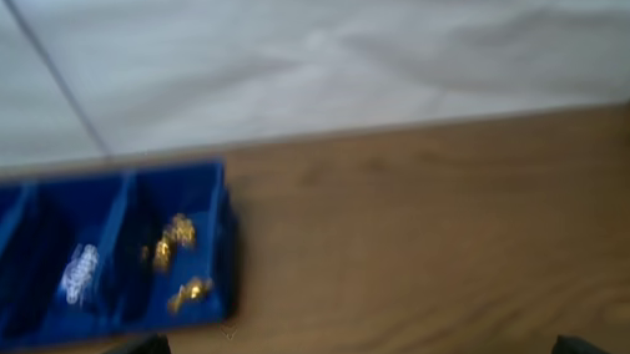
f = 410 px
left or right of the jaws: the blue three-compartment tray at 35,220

left

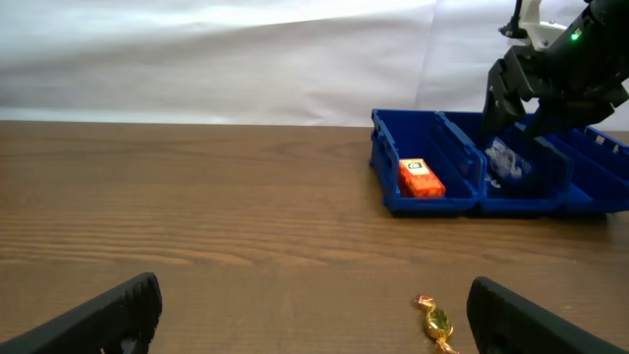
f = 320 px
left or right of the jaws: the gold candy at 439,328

right

